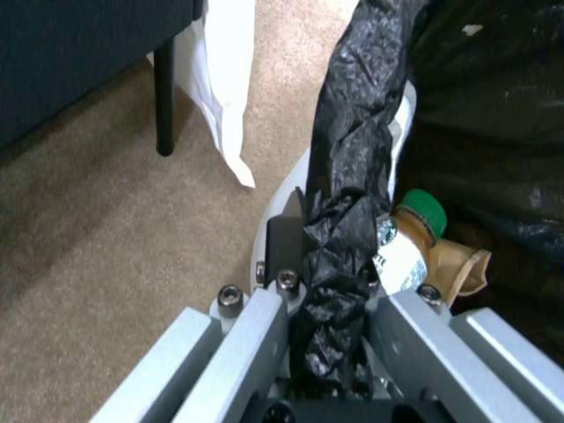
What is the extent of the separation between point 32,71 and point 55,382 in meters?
0.268

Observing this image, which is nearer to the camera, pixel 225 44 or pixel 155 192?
pixel 225 44

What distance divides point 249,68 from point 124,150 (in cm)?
21.9

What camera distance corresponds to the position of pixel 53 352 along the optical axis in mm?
337

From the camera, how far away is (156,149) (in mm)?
471

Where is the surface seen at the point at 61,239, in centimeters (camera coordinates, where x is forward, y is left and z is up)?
(38.0, 29.4, -2.8)

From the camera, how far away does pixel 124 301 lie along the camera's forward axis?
38.2 cm

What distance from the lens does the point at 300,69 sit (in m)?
0.658

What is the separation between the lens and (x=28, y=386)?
320 mm

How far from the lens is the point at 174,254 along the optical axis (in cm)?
42.5

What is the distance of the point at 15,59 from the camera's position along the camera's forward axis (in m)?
0.193

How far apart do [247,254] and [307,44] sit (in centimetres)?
44.4

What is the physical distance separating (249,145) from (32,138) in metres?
0.325

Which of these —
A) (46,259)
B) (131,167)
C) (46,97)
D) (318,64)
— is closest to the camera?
(46,97)

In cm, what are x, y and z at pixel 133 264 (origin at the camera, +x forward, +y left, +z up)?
(40.1, 20.7, -5.6)

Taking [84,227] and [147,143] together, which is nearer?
[84,227]

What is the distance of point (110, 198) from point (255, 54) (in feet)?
1.230

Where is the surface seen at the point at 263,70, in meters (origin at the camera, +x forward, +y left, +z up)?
(0.618, 0.039, 0.228)

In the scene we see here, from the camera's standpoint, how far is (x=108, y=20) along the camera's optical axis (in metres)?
0.236

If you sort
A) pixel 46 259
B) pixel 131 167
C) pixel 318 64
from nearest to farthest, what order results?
1. pixel 46 259
2. pixel 131 167
3. pixel 318 64

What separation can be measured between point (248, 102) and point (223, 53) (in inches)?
7.59

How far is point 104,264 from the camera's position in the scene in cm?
38.8
